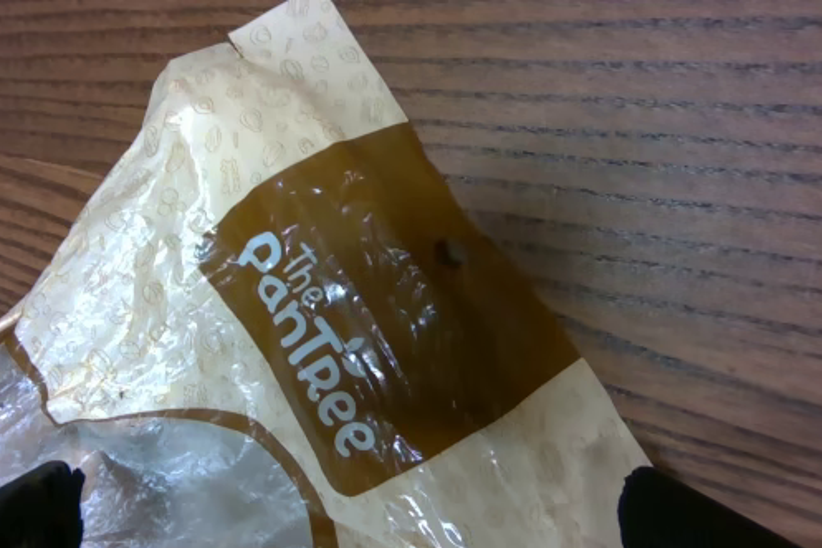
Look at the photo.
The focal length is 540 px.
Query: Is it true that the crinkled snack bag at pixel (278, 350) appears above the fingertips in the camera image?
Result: yes
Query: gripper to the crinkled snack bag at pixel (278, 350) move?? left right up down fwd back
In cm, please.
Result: 2.0 to the left, 0.7 up and 3.7 forward
